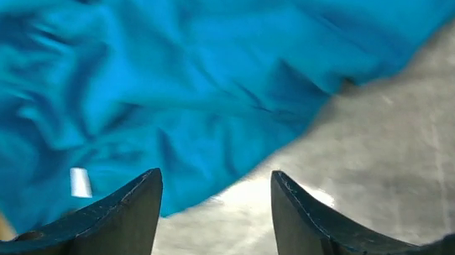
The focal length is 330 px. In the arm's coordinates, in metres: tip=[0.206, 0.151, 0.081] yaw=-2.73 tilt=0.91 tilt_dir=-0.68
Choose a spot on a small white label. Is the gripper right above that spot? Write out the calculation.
Small white label: at (81, 185)
Spot straight below the gripper: (270, 159)
Gap right in the picture ≈ -0.164 m
Gap up in the picture ≈ -0.034 m
Picture right, in the arm's axes = (cos(yaw), sin(yaw)) = (cos(-2.73), sin(-2.73)) = (-0.916, -0.400)
Picture up, in the arm's axes = (-sin(yaw), cos(yaw)) = (0.400, -0.916)
Move = gap right × picture right + gap up × picture up = -0.164 × (-0.916, -0.400) + (-0.034) × (0.400, -0.916) = (0.137, 0.097) m
New position = tip + move = (0.206, 0.151) + (0.137, 0.097) = (0.343, 0.248) m
Distance to move = √(0.137² + 0.097²) = 0.168 m
Lined up (within 0.02 m)? 0.168 ≥ 0.02, so no
